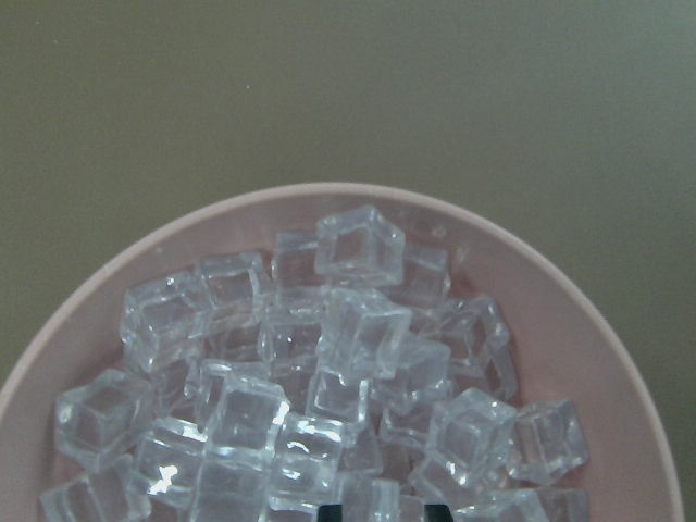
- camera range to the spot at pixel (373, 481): 16.9 centimeters
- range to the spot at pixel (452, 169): 25.9 centimeters
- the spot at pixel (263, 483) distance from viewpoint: 16.9 centimeters
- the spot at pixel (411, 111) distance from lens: 26.3 centimeters
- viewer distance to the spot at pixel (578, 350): 16.0 centimeters
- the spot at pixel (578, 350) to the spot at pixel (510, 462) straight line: 4.3 centimeters
